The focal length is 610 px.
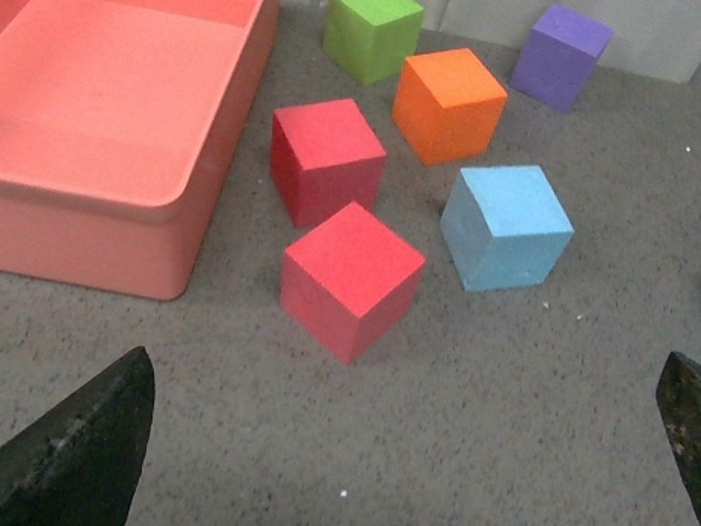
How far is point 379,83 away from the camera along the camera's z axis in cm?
54.6

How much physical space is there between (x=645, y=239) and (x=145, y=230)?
1.229 feet

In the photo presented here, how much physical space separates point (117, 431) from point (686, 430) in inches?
3.39

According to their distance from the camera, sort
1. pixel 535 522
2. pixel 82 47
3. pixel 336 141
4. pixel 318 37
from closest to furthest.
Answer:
pixel 535 522 → pixel 336 141 → pixel 82 47 → pixel 318 37

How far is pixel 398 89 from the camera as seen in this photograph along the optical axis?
0.49m

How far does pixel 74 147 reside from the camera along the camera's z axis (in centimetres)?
44.1

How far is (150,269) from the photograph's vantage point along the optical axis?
33.8cm

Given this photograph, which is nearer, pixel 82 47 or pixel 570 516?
pixel 570 516

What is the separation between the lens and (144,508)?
0.29m

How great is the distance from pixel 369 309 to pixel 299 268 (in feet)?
0.15

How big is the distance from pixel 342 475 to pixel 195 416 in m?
0.09

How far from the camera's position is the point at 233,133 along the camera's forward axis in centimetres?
42.3

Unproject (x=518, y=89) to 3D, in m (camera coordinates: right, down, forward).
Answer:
(0.160, -0.164, 0.573)

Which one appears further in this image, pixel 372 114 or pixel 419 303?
pixel 372 114

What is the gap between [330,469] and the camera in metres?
0.32

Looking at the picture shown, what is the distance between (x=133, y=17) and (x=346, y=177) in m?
0.30

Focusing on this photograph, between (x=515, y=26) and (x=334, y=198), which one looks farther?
(x=515, y=26)

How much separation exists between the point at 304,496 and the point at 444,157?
0.945ft

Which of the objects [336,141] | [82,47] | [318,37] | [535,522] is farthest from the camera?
[318,37]

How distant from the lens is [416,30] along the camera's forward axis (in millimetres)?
535

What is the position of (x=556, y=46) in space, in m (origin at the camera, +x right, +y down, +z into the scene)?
(0.179, -0.188, 0.522)

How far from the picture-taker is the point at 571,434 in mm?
356

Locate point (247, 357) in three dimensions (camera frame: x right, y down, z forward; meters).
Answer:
(-0.061, 0.056, 0.355)
